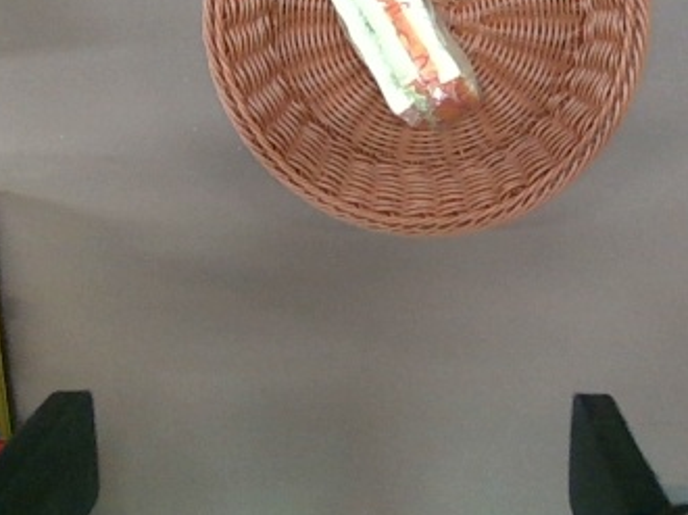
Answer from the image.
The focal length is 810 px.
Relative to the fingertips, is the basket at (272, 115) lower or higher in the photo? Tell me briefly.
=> In the photo, the basket at (272, 115) appears higher than the fingertips.
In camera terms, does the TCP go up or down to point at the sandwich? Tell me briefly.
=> Direction: up.
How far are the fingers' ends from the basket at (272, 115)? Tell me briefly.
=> 42.0 centimeters, roughly.
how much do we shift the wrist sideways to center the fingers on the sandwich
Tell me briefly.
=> Looks like 1.1 centimeters to the right.
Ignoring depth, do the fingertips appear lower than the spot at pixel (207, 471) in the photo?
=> No.
